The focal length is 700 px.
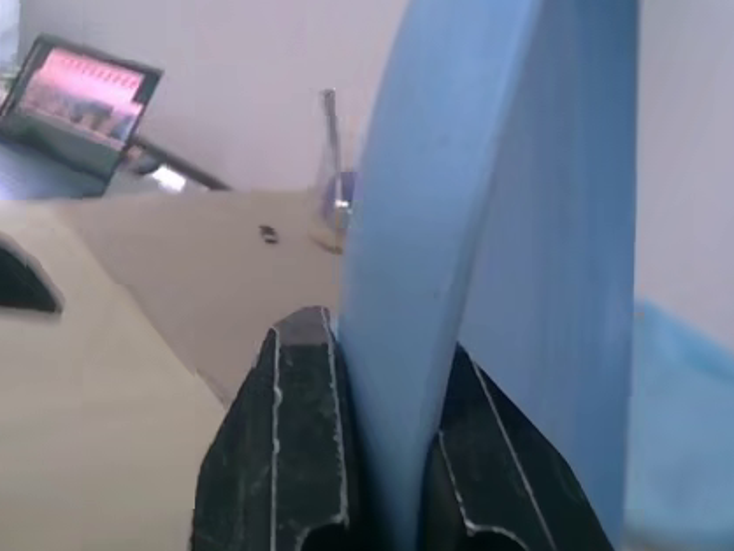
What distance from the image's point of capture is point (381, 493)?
0.219ft

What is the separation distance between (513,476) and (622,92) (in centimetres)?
14.5

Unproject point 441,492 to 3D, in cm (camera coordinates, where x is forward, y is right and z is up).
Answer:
(6.2, 0.6, -1.9)

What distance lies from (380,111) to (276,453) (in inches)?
1.50

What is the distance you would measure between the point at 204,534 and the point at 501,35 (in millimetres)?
52

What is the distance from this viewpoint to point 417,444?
0.213 ft

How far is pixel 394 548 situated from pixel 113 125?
109.5cm

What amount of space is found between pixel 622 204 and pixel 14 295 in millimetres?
209

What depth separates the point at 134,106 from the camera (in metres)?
1.05

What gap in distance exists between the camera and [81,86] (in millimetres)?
1089

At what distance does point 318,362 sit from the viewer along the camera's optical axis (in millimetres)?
72

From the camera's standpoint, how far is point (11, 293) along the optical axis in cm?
24.7

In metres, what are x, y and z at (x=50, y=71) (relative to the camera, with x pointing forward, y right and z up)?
(1.120, -0.538, 0.348)

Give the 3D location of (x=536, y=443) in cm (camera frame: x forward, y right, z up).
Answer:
(6.7, 1.6, -1.6)

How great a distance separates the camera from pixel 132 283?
1.912 feet

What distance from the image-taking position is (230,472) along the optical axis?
0.06 metres

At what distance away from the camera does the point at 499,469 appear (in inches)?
2.49
